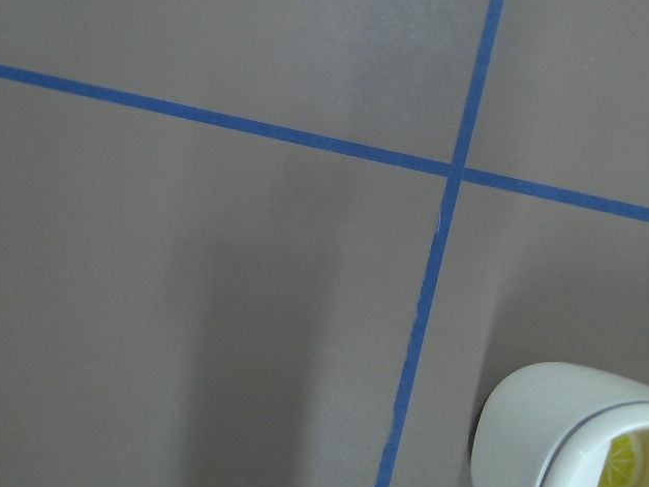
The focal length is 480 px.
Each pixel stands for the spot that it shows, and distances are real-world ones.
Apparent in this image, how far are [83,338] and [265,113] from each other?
220 mm

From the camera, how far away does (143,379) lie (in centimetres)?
35.9

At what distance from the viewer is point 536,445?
0.773 ft

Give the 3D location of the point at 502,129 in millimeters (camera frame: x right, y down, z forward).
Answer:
(131, -83, 350)

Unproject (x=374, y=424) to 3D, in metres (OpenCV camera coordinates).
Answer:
(0.037, 0.132, 0.349)

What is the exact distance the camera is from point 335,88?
358 millimetres

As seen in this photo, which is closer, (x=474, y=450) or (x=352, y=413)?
(x=474, y=450)

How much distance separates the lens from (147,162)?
0.364 meters

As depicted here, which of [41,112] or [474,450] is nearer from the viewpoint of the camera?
[474,450]

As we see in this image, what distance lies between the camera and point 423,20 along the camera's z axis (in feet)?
1.168

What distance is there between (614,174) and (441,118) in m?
0.130

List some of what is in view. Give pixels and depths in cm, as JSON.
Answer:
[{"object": "yellow lemon", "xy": [629, 461], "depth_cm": 32.7}]

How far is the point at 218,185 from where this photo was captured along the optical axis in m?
0.361

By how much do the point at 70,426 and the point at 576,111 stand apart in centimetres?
44.3

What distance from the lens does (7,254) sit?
36.8 centimetres

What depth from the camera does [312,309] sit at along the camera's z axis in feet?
1.161

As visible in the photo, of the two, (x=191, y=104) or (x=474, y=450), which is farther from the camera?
(x=191, y=104)

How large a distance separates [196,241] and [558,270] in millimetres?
266
